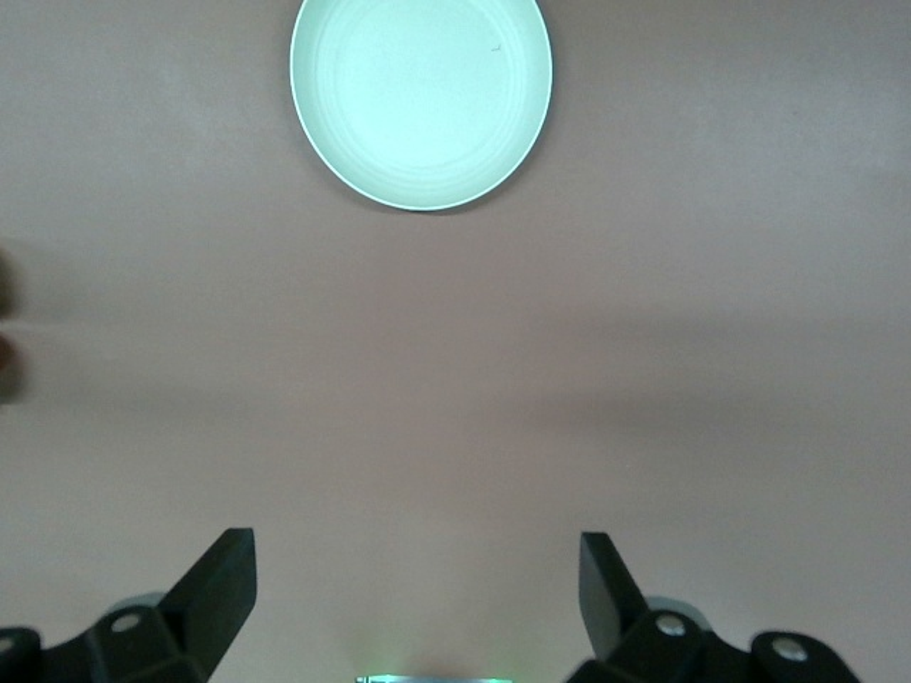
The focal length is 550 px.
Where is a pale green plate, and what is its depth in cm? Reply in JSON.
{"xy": [422, 96], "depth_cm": 49.4}
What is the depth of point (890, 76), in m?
0.50
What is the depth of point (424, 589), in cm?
63.2
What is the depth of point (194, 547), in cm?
61.5
